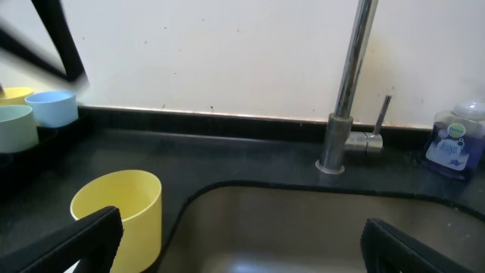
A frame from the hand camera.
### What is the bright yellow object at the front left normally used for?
Holding drinks

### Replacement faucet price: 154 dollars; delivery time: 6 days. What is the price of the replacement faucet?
154 dollars

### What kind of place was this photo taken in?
It was taken at a sink set into a dark countertop.

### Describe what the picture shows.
A yellow cup stands beside a brownish sink with a metal faucet, with more colorful cups on the left, a bluish-purple container on the right, and dark gripper fingers at the edges.

### Please state the horizontal and vertical adjustment that aligns the gripper's axis with the yellow cup near <118, 212>.
4.7 centimetres to the left / 0.4 centimetres up

